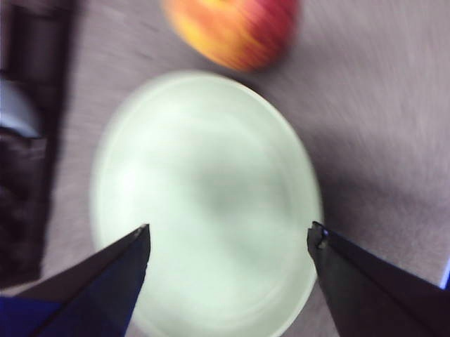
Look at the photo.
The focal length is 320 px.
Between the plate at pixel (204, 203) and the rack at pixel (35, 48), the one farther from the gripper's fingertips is the rack.
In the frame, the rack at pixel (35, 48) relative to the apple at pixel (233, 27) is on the left.
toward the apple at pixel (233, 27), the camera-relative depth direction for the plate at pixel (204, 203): closer
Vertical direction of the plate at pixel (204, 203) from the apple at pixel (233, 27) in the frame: down
